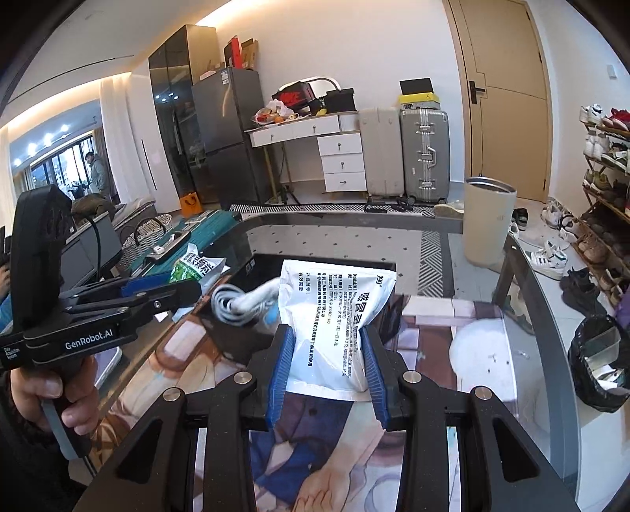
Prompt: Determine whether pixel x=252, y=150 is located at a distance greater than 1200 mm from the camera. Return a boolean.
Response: true

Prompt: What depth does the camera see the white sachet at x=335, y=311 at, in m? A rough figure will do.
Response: 0.14 m, roughly.

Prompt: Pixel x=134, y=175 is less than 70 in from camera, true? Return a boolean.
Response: false

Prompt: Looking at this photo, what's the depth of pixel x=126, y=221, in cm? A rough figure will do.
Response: About 129 cm.

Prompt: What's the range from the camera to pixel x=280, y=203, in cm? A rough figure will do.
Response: The camera is 219 cm from pixel x=280, y=203.

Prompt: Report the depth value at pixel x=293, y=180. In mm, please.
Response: I'd estimate 2451 mm.

